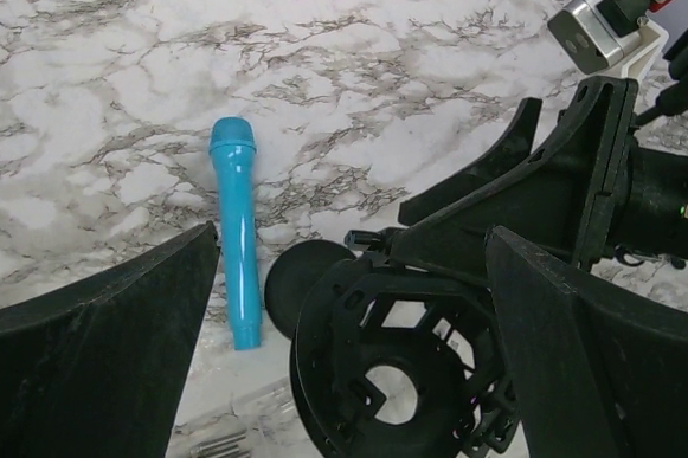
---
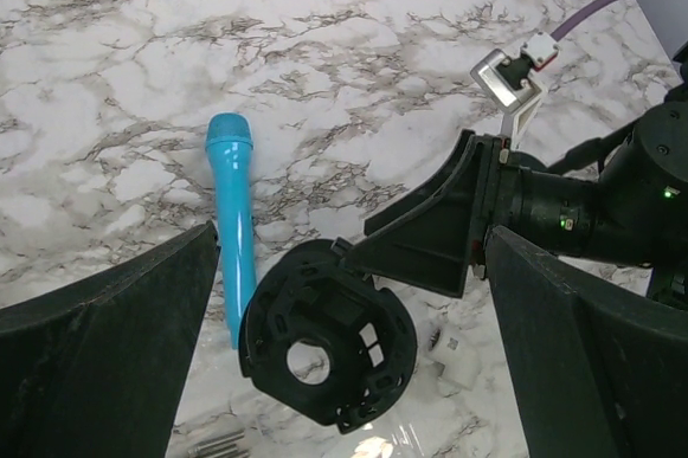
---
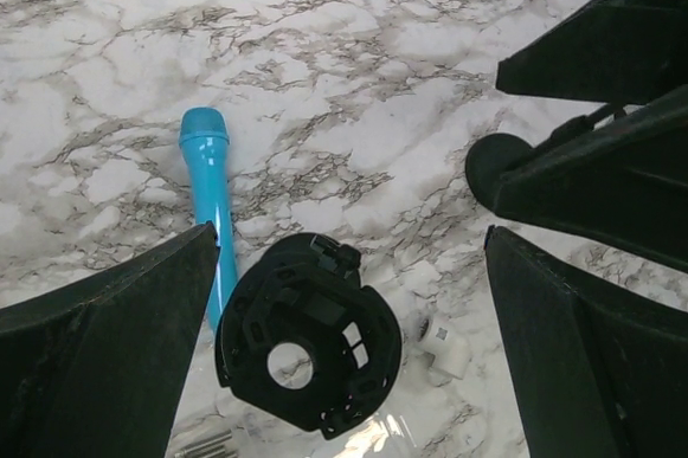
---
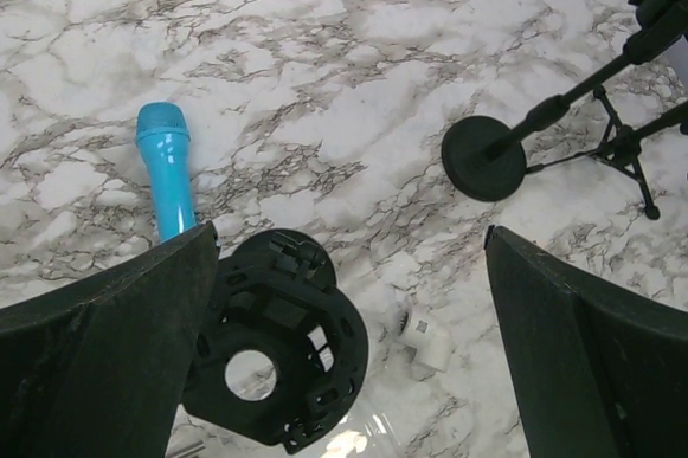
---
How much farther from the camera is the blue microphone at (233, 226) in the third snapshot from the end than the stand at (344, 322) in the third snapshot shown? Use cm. 16.5cm
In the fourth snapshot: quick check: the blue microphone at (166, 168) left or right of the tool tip left
